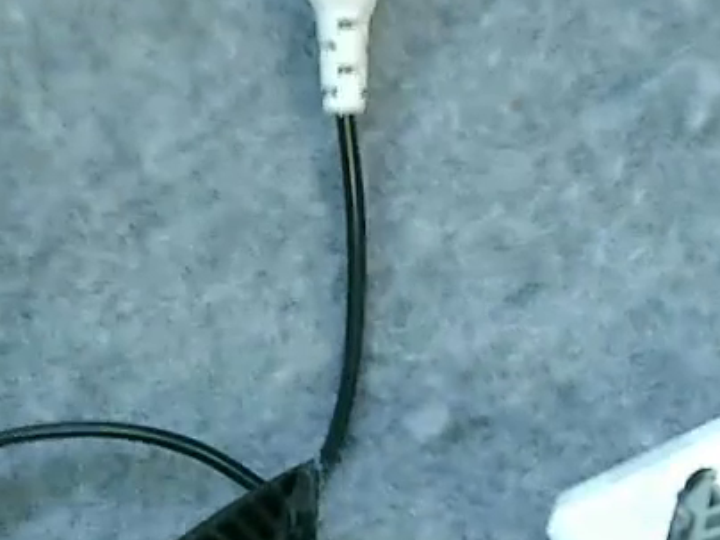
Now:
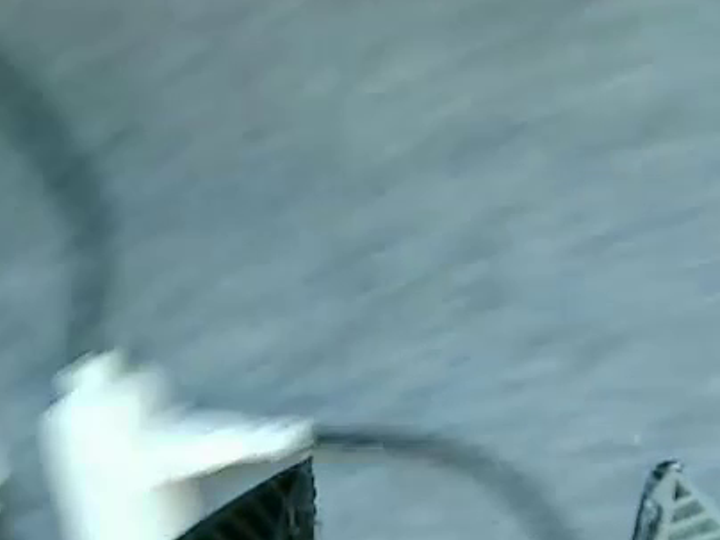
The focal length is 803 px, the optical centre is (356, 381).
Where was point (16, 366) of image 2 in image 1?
out of view
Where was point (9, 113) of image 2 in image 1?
out of view
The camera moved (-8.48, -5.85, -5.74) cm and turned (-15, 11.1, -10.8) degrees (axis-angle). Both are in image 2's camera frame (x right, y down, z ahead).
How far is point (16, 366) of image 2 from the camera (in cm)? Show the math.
Same point in image 1: out of view, so can't triangulate
Depth ≈ 21.6 cm
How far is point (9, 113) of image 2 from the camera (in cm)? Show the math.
Same point in image 1: out of view, so can't triangulate
Depth ≈ 19.3 cm
